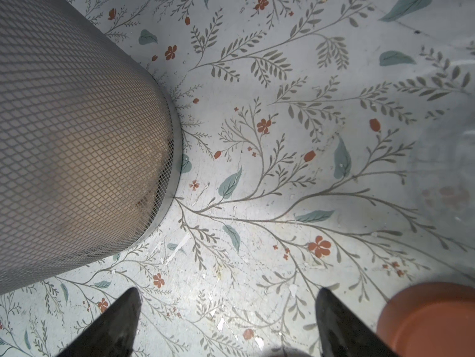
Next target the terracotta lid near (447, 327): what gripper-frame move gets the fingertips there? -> 125 mm right, then 35 mm down, then 10 mm forward
